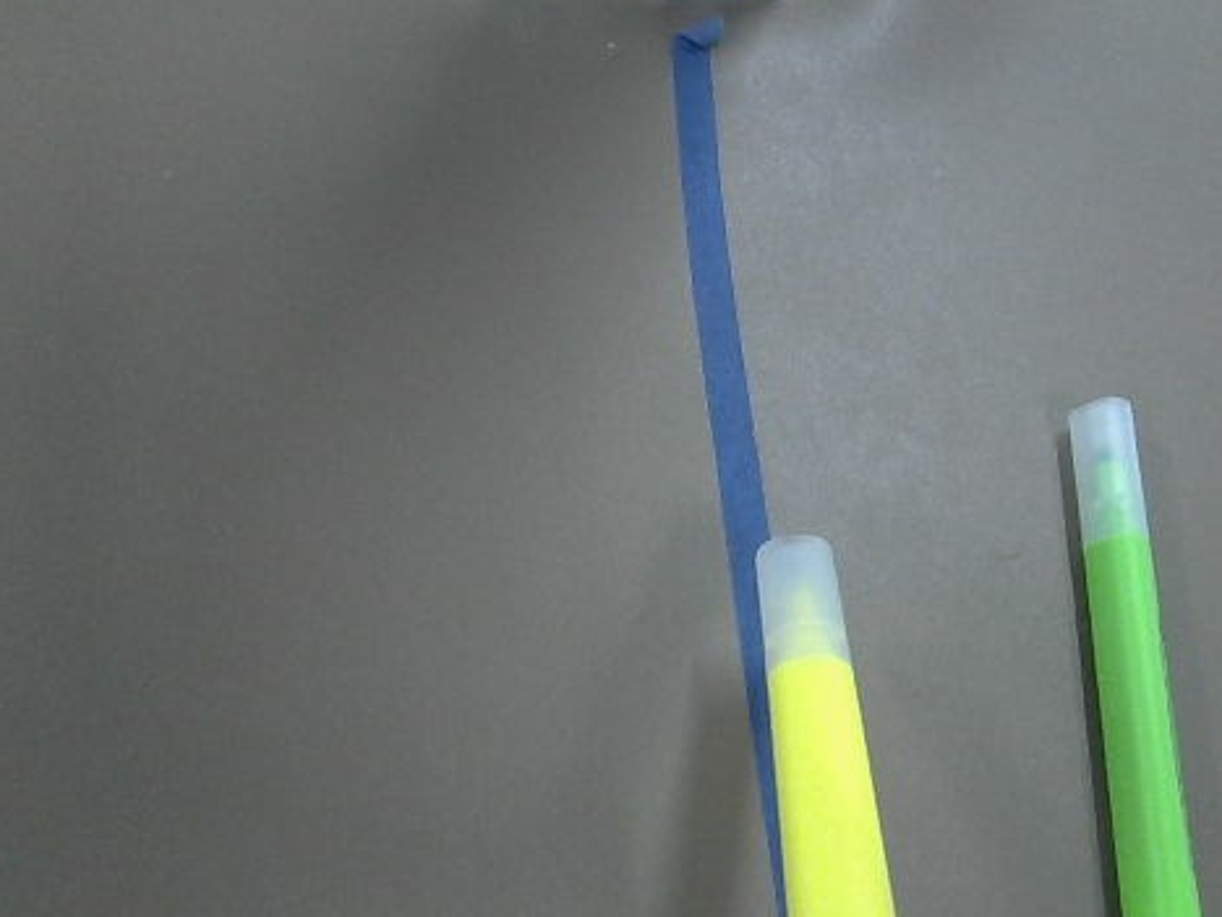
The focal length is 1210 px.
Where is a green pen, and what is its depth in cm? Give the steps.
Pixel: (1137, 714)
Edge pixels: (1100, 709), (1170, 700)
Size in the image = √((1170 - 1100)² + (709 - 700)²) = 71 px
True size ≈ 1.5 cm
Depth = focal length × true size / size in the image = 1210 × 1.5 / 71 = 25.6 cm
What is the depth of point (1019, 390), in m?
0.302
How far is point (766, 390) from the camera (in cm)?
29.0
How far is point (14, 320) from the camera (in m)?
0.267
